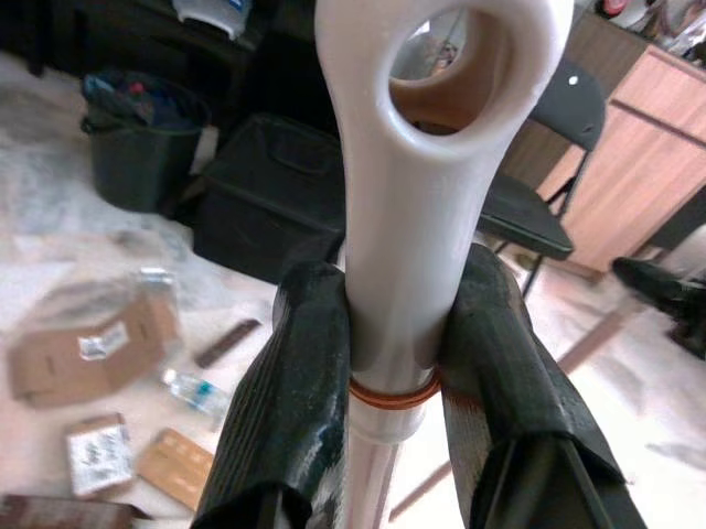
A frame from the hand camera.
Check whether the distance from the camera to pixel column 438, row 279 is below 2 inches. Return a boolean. false
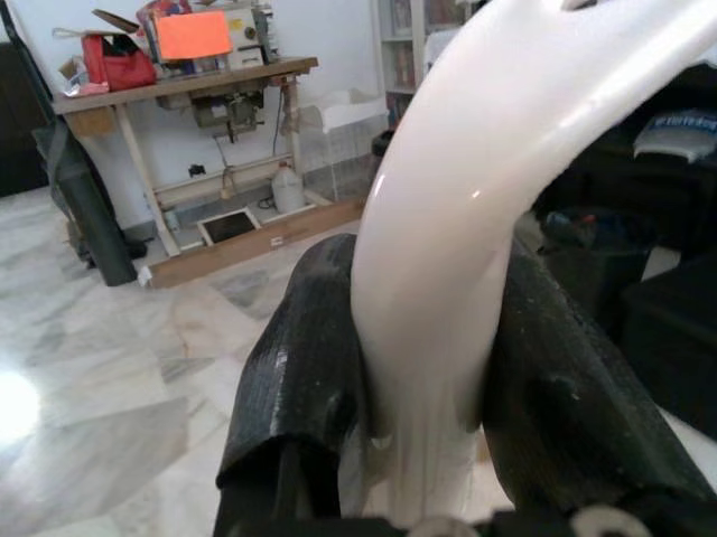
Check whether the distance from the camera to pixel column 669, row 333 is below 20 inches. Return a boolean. false
